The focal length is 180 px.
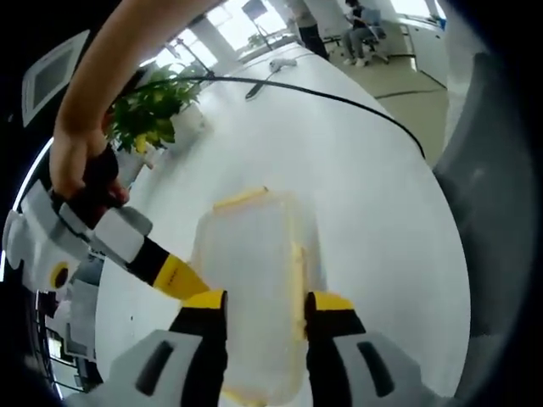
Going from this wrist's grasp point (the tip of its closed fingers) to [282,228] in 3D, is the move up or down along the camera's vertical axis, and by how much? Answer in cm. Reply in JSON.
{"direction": "up", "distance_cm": 2.8}

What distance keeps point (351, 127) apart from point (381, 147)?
0.218ft

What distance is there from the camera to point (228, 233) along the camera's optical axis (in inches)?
10.19

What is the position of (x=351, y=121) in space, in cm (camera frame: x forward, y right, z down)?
(24.9, 13.9, -14.8)

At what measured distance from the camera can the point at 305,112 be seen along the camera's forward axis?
0.322 meters

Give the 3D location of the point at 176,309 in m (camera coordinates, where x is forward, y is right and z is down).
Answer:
(0.238, -0.154, 0.165)

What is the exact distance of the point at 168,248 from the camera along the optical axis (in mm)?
325

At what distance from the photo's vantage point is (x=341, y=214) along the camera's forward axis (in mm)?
190

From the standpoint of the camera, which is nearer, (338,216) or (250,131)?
(338,216)

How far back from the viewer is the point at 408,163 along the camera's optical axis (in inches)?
6.66

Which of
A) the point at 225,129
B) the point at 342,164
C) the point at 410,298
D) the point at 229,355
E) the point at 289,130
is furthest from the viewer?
the point at 225,129

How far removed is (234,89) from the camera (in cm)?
72.1

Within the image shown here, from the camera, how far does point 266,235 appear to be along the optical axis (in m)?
0.226

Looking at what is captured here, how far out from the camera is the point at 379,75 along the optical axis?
1385 millimetres

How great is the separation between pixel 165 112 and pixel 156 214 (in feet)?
1.034

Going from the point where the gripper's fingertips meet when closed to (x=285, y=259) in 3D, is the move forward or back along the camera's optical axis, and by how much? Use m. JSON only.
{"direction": "forward", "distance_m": 0.073}

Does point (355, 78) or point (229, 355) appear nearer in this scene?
point (229, 355)

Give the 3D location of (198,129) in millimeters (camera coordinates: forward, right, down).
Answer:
(515, -230, -266)

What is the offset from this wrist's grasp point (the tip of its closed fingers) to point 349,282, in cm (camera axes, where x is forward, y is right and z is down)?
(2.6, 8.2, 1.9)

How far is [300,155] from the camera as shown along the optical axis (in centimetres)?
26.6

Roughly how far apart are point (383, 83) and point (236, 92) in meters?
1.795

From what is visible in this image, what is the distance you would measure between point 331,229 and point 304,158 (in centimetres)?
12.4

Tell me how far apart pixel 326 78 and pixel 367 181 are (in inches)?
14.63

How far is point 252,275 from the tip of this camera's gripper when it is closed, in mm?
88

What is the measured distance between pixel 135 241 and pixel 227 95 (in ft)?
2.789

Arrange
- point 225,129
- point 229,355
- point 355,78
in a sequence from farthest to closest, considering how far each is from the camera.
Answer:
point 355,78, point 225,129, point 229,355

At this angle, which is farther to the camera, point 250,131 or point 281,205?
point 250,131
